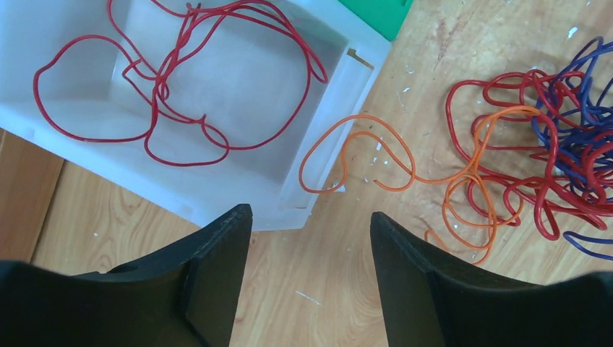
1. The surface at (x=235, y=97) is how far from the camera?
0.213m
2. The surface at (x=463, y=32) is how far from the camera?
0.187m
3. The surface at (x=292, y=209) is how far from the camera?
0.186m
